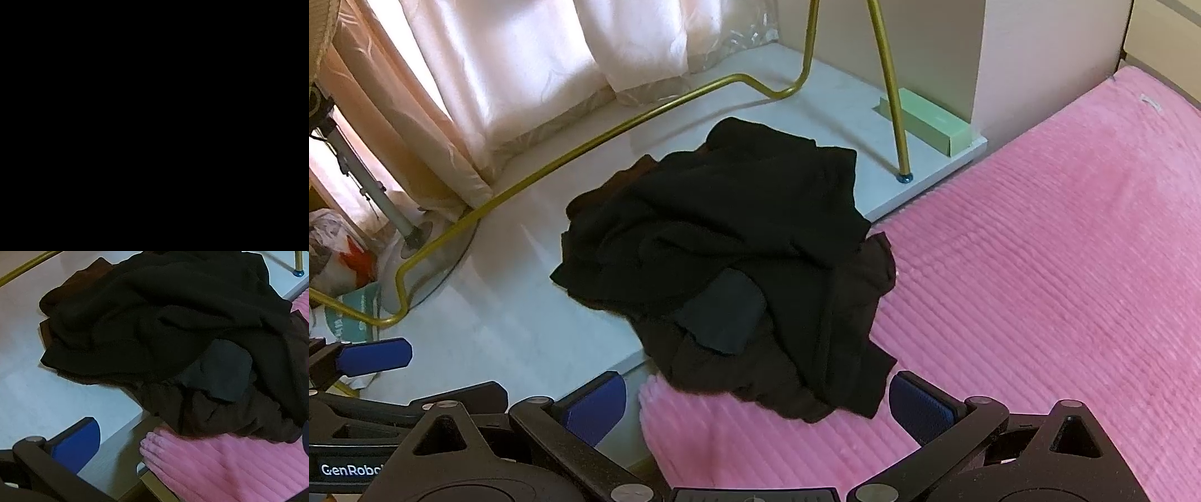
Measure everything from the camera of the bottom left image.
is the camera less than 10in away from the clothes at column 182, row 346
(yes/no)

no

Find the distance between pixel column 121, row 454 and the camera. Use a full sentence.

Pixel column 121, row 454 has a depth from the camera of 22.1in.

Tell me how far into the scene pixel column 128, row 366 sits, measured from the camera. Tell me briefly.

Pixel column 128, row 366 is at a depth of 20.6in.

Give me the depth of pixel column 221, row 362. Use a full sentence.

From the viewpoint of this photo, pixel column 221, row 362 is 19.5in away.

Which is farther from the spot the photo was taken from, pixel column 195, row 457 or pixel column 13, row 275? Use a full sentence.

Measured from the camera, the farther of pixel column 195, row 457 and pixel column 13, row 275 is pixel column 13, row 275.

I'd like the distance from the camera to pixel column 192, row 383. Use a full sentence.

The distance between the camera and pixel column 192, row 383 comes out to 19.4in.

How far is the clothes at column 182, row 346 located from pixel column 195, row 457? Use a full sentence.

The actual distance between the clothes at column 182, row 346 and pixel column 195, row 457 is close to 7.1in.

